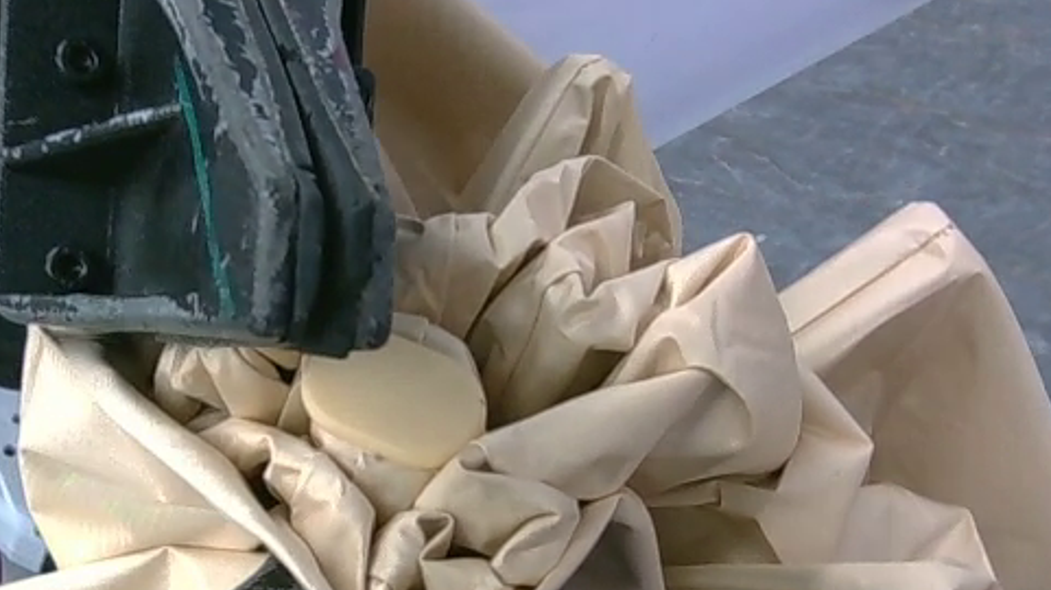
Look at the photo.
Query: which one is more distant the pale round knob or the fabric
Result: the fabric
